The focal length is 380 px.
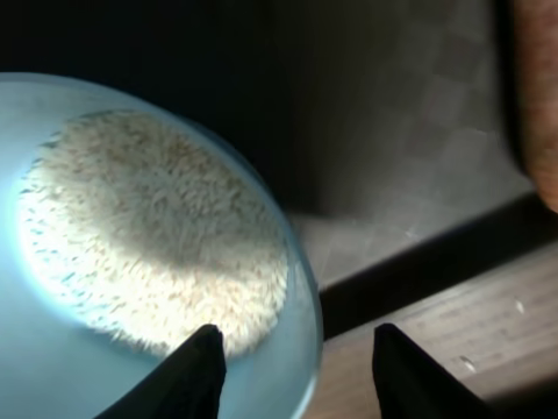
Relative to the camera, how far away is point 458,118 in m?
0.112

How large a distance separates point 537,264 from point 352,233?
6.8cm

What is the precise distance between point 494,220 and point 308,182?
6.3 cm

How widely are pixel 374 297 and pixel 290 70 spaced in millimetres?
80

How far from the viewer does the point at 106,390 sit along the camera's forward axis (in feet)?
0.427

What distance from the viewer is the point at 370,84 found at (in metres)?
0.111

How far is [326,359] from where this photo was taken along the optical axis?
5.93 inches

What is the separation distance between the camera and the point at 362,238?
129mm

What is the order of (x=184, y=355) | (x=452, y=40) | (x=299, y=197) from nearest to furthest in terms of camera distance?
(x=184, y=355) → (x=452, y=40) → (x=299, y=197)

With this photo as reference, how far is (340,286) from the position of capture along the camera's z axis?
0.446ft

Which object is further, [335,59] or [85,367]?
[85,367]

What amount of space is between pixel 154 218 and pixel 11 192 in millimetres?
44

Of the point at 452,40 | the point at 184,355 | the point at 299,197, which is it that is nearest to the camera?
the point at 184,355

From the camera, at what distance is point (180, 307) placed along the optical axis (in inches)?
5.28

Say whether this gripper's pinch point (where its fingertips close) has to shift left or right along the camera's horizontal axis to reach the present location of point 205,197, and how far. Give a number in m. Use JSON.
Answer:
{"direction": "left", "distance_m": 0.026}

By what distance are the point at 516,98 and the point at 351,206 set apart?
0.059m

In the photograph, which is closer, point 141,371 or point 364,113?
point 364,113

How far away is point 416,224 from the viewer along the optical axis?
12.5 centimetres

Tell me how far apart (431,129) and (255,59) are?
2.26 inches

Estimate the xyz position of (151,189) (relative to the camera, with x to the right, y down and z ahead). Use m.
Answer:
(-0.040, -0.006, 0.119)

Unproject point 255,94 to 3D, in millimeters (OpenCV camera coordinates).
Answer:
(-7, -35, 115)

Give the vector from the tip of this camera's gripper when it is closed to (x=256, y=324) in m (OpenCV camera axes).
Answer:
(-0.010, 0.005, 0.033)

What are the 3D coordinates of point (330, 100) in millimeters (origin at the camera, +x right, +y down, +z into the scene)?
(16, -33, 113)

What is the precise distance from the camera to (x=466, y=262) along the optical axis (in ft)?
0.395

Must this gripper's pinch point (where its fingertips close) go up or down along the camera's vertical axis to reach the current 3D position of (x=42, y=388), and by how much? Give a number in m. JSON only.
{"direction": "down", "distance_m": 0.023}

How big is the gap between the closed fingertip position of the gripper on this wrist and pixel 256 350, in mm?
37
